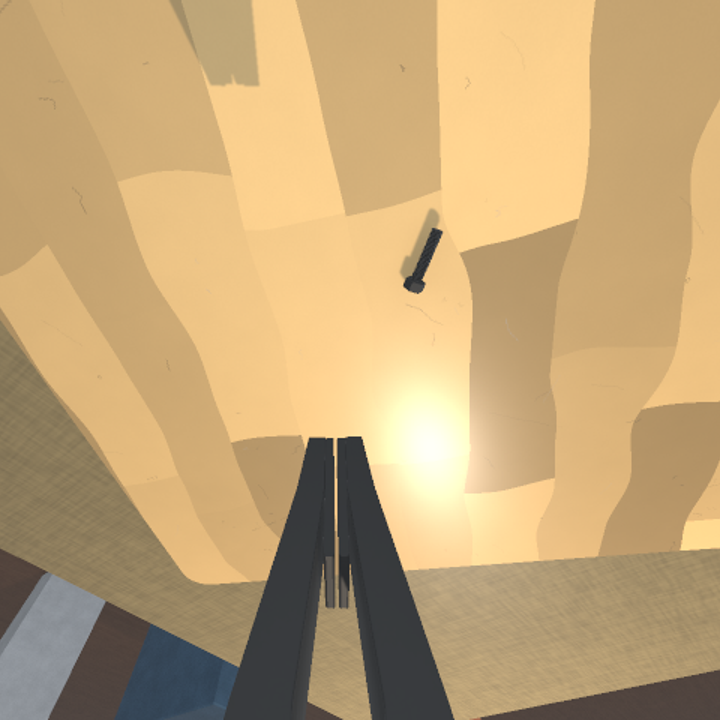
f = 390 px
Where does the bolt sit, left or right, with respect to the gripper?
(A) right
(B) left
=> A
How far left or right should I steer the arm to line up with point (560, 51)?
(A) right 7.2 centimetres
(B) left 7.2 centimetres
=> A
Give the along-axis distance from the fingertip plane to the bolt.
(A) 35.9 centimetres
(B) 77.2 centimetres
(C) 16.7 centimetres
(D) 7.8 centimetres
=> D
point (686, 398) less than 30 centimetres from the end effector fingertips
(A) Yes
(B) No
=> A
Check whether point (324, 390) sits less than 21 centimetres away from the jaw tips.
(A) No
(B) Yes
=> B
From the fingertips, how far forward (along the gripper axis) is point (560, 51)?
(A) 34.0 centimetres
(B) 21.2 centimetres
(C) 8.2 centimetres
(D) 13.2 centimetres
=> C
